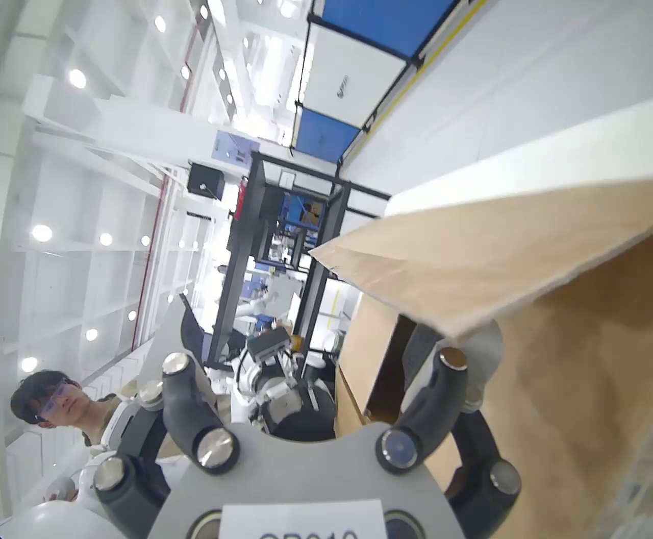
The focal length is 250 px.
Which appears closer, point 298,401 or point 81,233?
point 298,401

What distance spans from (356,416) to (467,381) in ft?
0.833

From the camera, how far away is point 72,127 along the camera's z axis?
272.5 cm

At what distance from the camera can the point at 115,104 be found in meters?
2.766

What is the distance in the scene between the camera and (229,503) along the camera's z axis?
5.0 cm

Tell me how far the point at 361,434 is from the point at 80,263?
503.6 cm

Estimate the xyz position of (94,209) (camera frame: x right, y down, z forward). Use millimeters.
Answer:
(-3444, -916, 3652)

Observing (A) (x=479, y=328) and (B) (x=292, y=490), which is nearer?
(B) (x=292, y=490)

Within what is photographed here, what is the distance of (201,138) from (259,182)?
2636 mm

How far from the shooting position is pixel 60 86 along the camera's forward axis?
2.501 meters

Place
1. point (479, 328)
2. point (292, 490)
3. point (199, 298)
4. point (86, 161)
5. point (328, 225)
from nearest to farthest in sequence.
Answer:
point (292, 490)
point (479, 328)
point (328, 225)
point (86, 161)
point (199, 298)

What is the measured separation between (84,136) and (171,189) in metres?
1.807

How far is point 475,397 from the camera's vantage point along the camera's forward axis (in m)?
0.076

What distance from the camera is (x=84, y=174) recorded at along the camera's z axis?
341.5 cm

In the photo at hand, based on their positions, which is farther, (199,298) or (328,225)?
(199,298)

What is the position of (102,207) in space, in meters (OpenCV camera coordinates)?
(-3.417, -0.958, 3.775)

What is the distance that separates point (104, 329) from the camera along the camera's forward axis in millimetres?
4191

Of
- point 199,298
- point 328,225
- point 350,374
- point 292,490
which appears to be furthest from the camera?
point 199,298

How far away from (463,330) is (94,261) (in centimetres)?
515.4

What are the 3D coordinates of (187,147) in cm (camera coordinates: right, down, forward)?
(-157.0, -144.6, 289.9)

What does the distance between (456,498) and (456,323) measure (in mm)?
49

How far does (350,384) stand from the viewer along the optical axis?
1.087 feet

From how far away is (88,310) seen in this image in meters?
3.826
